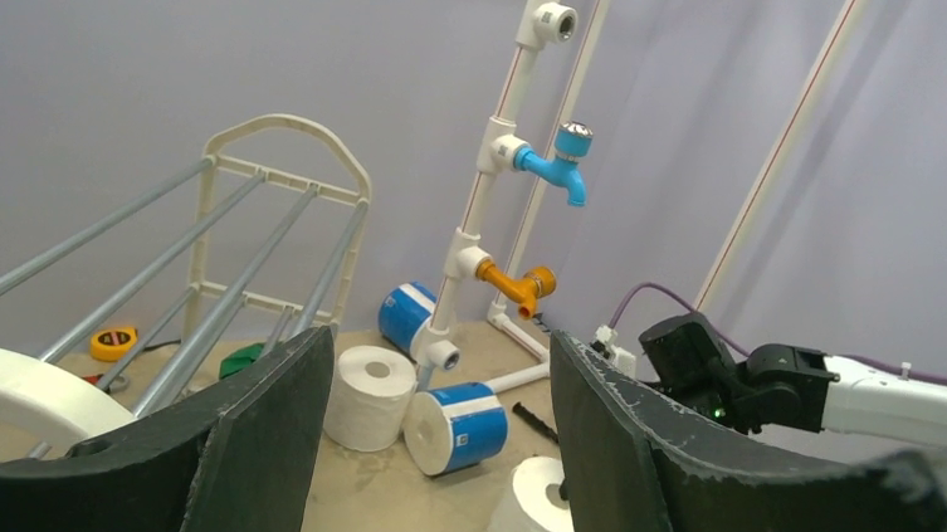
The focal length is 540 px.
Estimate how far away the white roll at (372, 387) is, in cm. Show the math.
Physical span ≈ 14.0 cm
Edges: (357, 449), (382, 349)
Span in the image = √((382 - 357)² + (449 - 349)²) = 103 px
Depth = focal length × physical span / span in the image = 540 × 14.0 / 103 = 73.4 cm
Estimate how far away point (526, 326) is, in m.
1.23
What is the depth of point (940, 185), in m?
0.72
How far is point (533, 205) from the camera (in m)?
1.08
